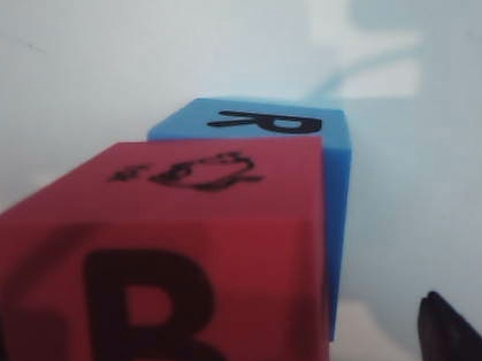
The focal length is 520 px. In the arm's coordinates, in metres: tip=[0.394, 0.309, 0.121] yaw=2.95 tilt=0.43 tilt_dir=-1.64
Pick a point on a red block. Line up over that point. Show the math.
Red block: pixel (166, 265)
Spot straight below the gripper: (224, 311)
Offset right in the picture ≈ -0.006 m
Offset up in the picture ≈ 0.015 m
Picture right, in the arm's axes = (cos(yaw), sin(yaw)) = (cos(2.95), sin(2.95)) = (-0.982, 0.190)
Picture up, in the arm's axes = (-sin(yaw), cos(yaw)) = (-0.190, -0.982)
Move = offset right × picture right + offset up × picture up = -0.006 × (-0.982, 0.190) + 0.015 × (-0.190, -0.982) = (0.003, -0.016) m
Target = tip + move = (0.394, 0.309) + (0.003, -0.016) = (0.397, 0.293) m
Distance to move = √(0.003² + (-0.016)²) = 0.016 m
Lined up already (within 0.02 m)? 0.016 < 0.02, so yes
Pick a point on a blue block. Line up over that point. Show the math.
Blue block: pixel (206, 117)
Spot straight below the gripper: (224, 311)
Offset right in the picture ≈ -0.014 m
Offset up in the picture ≈ 0.027 m
Picture right, in the arm's axes = (cos(yaw), sin(yaw)) = (cos(2.95), sin(2.95)) = (-0.982, 0.190)
Picture up, in the arm's axes = (-sin(yaw), cos(yaw)) = (-0.190, -0.982)
Move = offset right × picture right + offset up × picture up = -0.014 × (-0.982, 0.190) + 0.027 × (-0.190, -0.982) = (0.009, -0.029) m
Target = tip + move = (0.394, 0.309) + (0.009, -0.029) = (0.403, 0.280) m
Distance to move = √(0.009² + (-0.029)²) = 0.030 m
Lined up already (within 0.02 m)? 0.030 ≥ 0.02, so no
